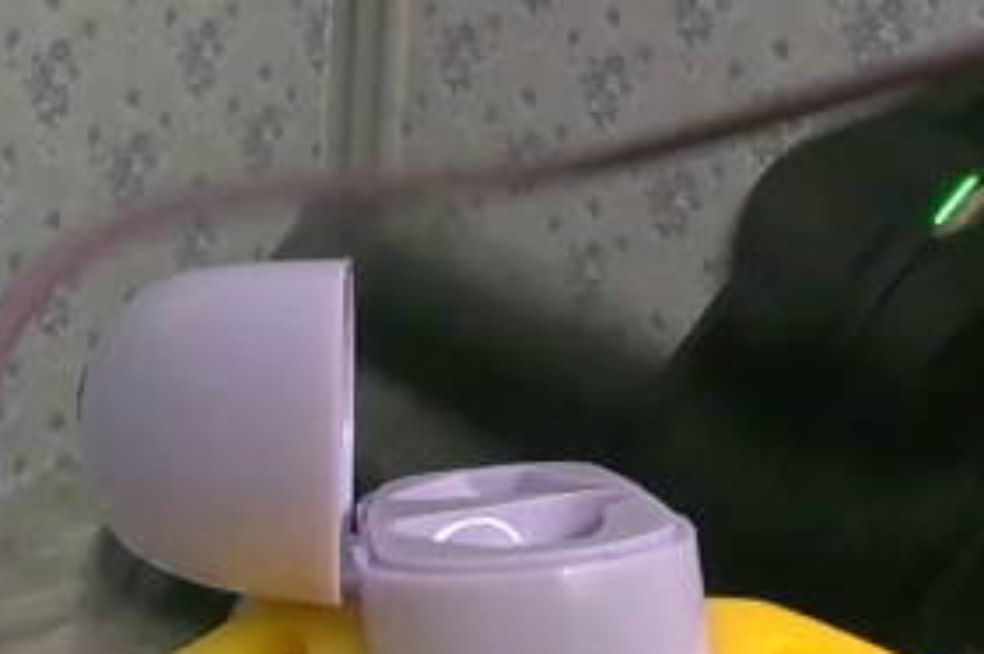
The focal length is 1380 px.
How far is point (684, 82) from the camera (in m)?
0.87
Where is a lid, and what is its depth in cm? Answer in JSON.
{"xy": [215, 393], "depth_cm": 7.8}
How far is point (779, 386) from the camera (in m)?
0.22
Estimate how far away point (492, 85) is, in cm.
94.8
